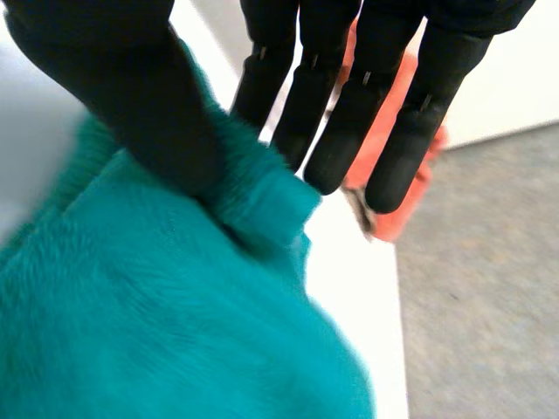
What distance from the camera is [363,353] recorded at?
40.1 cm

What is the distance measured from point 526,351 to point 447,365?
0.387ft

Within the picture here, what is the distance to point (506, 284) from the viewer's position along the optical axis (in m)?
0.600

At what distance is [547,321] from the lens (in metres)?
0.541

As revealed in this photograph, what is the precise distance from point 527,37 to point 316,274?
0.621m

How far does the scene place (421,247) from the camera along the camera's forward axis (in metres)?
0.717

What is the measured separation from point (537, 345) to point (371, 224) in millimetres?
337

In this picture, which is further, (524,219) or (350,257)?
(524,219)

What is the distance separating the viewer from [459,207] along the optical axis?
0.726 m

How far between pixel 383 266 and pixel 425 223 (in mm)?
221

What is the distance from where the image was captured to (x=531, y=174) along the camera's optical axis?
690mm

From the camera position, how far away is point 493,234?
0.659 meters

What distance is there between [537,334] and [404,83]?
0.449 m

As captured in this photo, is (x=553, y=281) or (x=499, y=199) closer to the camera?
(x=553, y=281)

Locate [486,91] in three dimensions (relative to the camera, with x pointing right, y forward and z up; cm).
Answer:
(42.5, 69.1, 23.4)

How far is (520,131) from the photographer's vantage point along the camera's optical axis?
0.747m

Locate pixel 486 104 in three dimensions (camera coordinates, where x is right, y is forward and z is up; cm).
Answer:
(43.8, 71.0, 21.4)

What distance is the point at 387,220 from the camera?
1.601 feet

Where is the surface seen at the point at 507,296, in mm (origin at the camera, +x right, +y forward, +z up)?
(398, 588, -155)

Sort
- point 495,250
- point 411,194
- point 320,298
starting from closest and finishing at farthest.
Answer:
point 320,298 → point 411,194 → point 495,250

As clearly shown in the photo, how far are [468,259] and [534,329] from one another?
0.501 ft

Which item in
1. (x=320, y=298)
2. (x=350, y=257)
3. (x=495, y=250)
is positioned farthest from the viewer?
(x=495, y=250)

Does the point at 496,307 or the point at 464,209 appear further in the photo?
the point at 464,209
